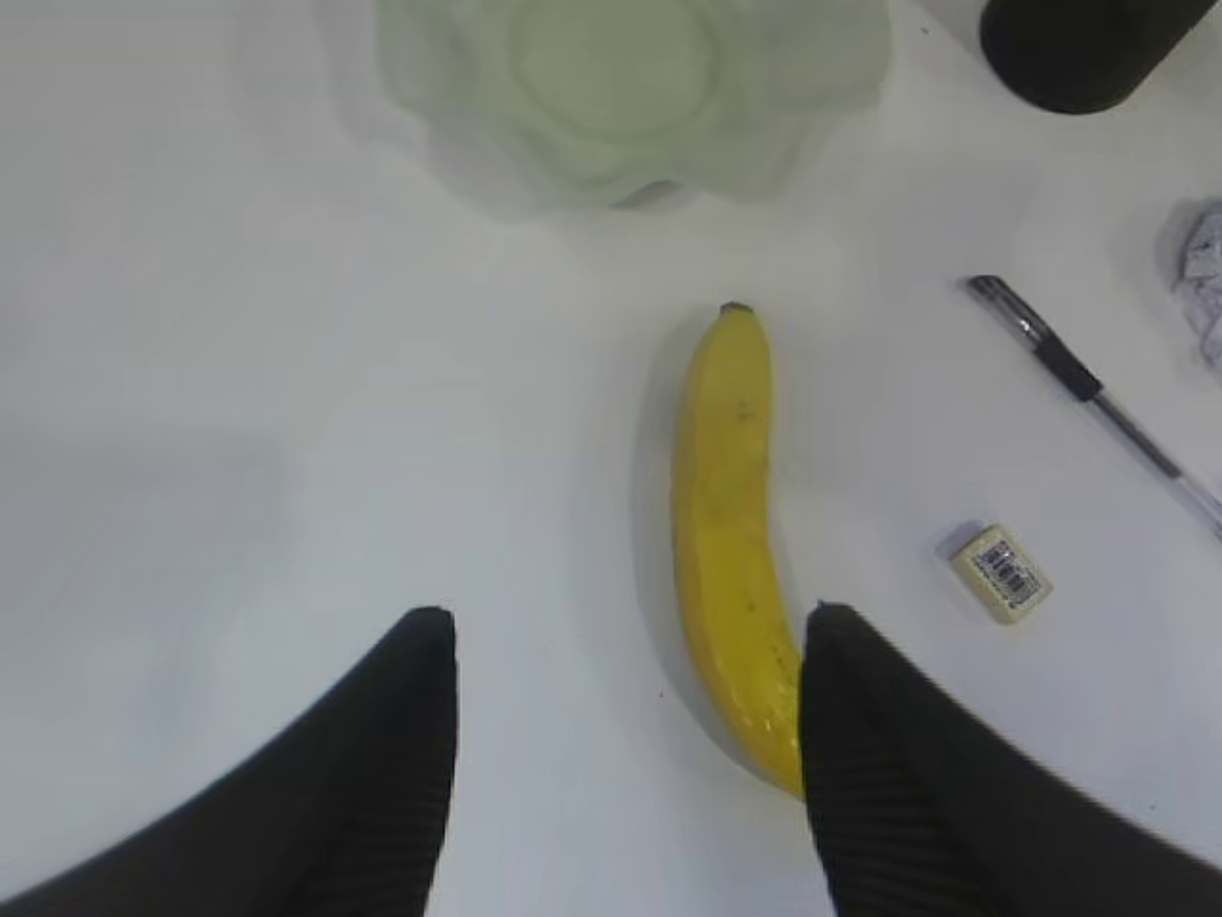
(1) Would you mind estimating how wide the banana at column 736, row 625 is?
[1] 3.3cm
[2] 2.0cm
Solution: [1] 3.3cm
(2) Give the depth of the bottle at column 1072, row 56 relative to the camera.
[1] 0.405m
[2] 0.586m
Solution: [1] 0.405m
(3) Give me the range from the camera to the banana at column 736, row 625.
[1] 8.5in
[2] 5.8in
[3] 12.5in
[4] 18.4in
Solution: [3] 12.5in
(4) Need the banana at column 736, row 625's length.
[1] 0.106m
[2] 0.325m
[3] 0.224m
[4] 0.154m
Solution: [4] 0.154m
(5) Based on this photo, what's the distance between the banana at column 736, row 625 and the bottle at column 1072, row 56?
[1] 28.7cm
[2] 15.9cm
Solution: [1] 28.7cm
